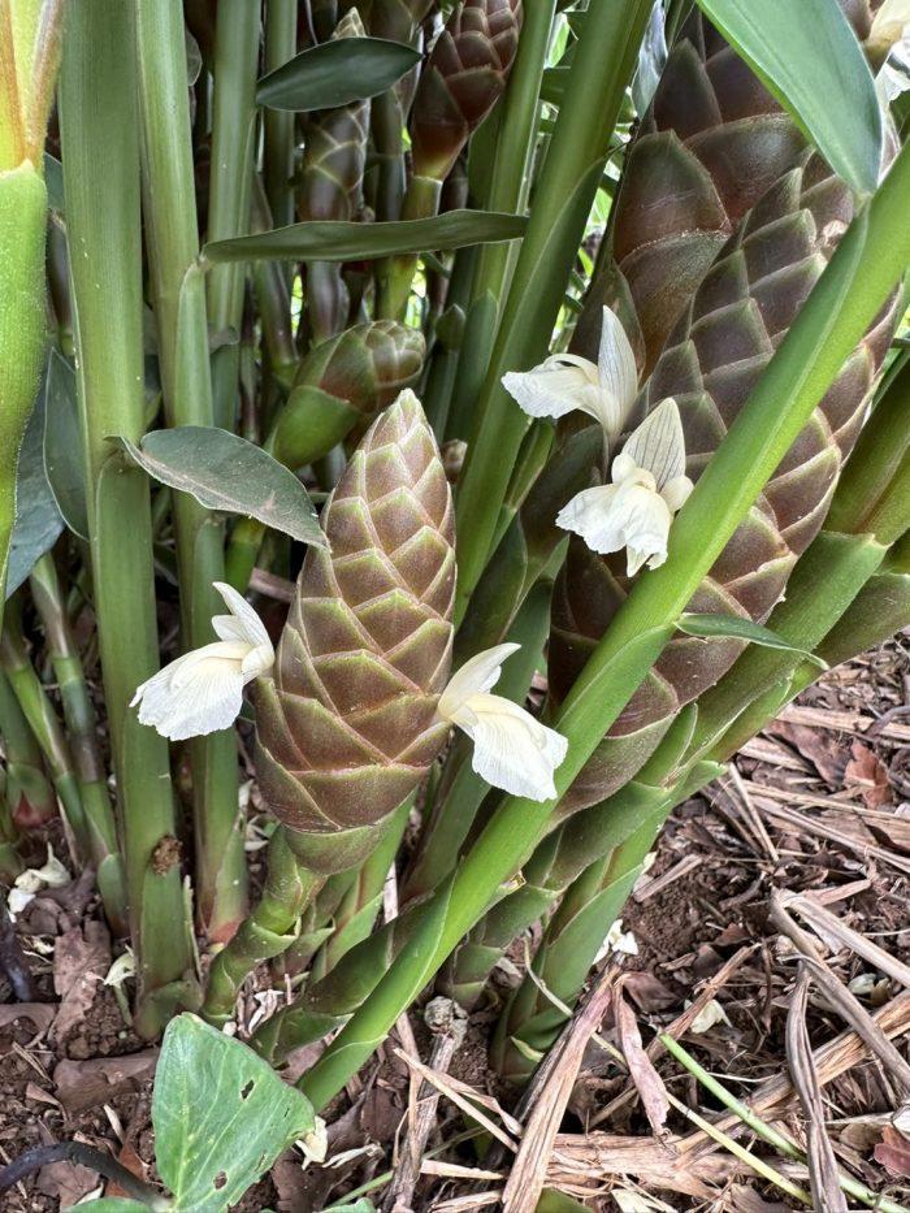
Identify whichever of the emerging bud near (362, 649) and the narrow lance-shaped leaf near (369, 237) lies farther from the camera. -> narrow lance-shaped leaf
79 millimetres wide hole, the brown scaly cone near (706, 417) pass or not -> yes
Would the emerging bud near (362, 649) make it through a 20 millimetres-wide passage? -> no
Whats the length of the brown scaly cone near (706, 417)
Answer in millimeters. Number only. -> 171
